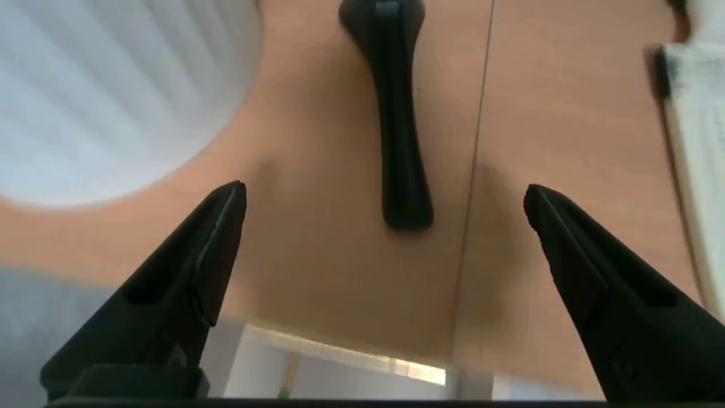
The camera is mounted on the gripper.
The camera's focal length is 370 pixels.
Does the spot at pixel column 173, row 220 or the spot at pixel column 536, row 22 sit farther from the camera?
The spot at pixel column 536, row 22, by depth.
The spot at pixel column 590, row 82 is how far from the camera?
I'd estimate 214 millimeters.
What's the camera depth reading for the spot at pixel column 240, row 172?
Estimated at 187 millimeters.
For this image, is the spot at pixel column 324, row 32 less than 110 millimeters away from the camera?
no
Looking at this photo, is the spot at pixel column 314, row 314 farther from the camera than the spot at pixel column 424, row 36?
no
